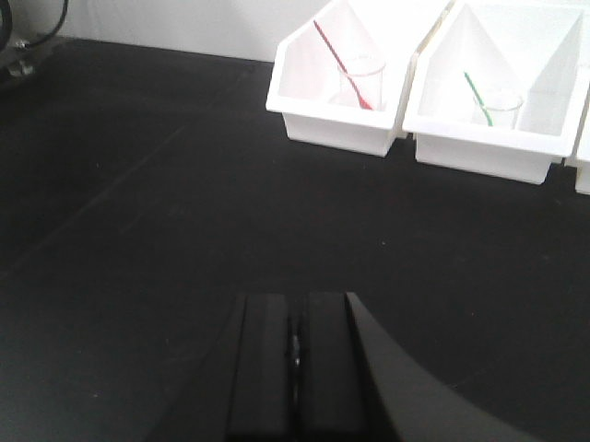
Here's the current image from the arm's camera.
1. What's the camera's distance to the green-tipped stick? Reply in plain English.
The camera is separated from the green-tipped stick by 46.6 cm.
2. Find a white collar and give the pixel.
I can't spot any white collar.
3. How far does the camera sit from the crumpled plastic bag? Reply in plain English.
I can't spot any crumpled plastic bag.
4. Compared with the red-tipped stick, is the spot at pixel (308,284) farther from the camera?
No.
